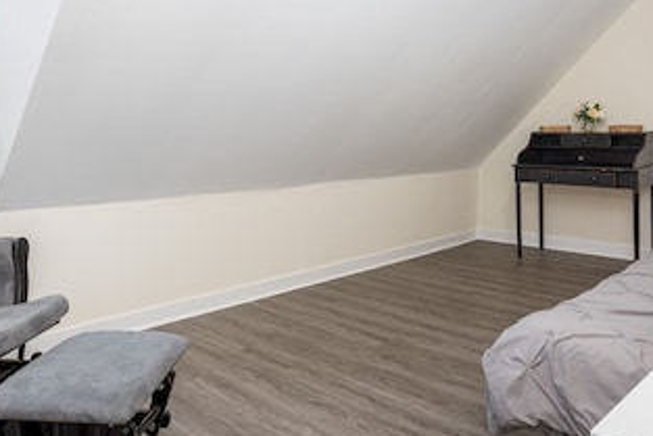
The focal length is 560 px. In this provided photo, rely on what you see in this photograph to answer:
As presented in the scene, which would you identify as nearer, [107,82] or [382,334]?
[107,82]

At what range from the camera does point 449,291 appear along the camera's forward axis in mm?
3995

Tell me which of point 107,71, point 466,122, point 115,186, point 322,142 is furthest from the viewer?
point 466,122

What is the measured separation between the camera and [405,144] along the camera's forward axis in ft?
14.4

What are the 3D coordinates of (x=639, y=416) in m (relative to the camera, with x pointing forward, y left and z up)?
(1.06, -0.55, -0.34)

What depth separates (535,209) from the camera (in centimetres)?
534

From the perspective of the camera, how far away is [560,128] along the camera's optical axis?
4947 millimetres

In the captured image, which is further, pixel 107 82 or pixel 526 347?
pixel 107 82

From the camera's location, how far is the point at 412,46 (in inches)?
132

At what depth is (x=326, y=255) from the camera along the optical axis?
433 centimetres

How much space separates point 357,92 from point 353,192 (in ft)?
3.95

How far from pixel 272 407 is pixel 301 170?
191 cm

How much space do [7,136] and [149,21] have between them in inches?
32.8

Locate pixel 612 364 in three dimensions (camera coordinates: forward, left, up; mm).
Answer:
(1653, -787, -390)

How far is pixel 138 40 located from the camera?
2.30 m

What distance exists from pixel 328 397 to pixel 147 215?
59.2 inches

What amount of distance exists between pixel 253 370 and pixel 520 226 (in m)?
3.26

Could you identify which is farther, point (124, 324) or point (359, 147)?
point (359, 147)

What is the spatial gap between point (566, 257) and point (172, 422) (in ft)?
12.4

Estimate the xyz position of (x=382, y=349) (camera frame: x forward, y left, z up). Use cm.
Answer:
(296, -28, -64)

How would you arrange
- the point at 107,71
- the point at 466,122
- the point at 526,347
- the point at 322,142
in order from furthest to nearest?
1. the point at 466,122
2. the point at 322,142
3. the point at 107,71
4. the point at 526,347

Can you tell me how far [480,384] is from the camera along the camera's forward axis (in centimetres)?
256

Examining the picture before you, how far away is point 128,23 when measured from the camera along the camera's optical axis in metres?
2.20
